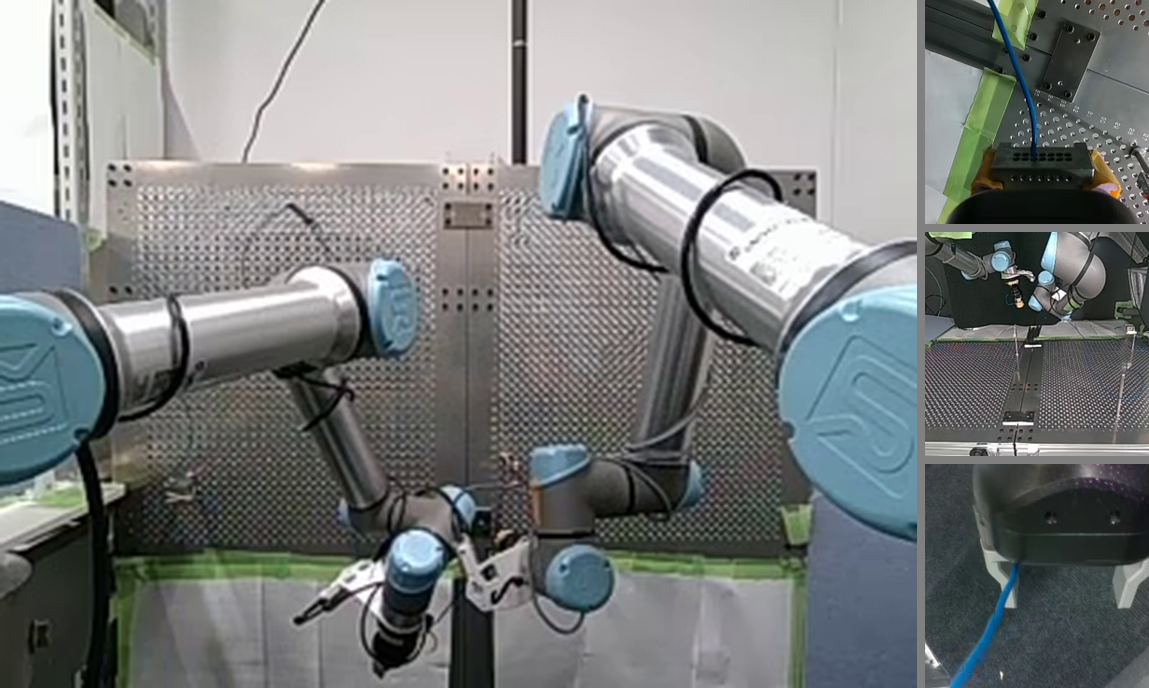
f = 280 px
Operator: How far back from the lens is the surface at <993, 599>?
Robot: Roughly 450 millimeters.
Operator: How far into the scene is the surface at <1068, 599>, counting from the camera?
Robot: Roughly 419 millimeters.
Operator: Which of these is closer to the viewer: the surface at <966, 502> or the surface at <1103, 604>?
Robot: The surface at <1103, 604>.
